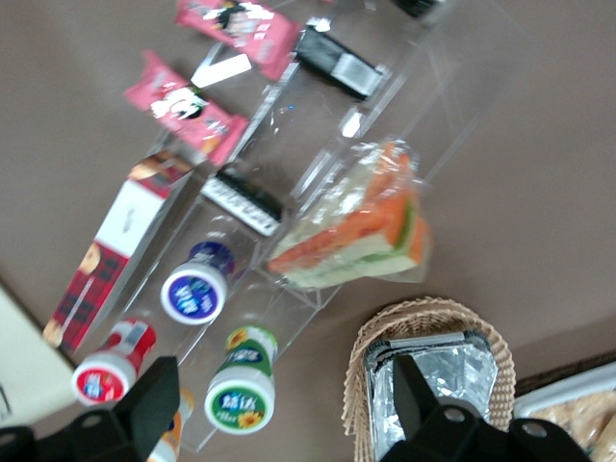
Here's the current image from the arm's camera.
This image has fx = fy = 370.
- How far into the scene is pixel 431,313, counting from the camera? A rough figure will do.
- I'd say 47 cm.
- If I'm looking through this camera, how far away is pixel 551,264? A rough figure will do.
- Roughly 51 cm from the viewpoint.
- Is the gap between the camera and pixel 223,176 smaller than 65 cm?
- yes
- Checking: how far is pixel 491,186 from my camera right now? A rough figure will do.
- It's roughly 47 cm from the lens.
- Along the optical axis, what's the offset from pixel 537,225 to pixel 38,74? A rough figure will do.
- My estimate is -6 cm.
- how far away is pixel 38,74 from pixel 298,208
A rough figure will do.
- Looks like 34 cm.
